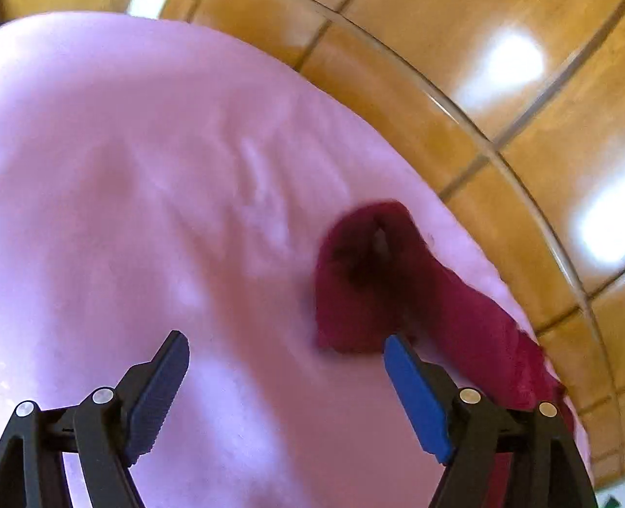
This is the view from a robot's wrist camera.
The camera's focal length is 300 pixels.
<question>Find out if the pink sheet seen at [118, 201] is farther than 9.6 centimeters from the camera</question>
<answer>Yes</answer>
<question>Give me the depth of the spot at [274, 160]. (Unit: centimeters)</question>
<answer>24.6 centimeters</answer>
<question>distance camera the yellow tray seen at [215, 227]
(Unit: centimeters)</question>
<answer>I can't spot any yellow tray.</answer>
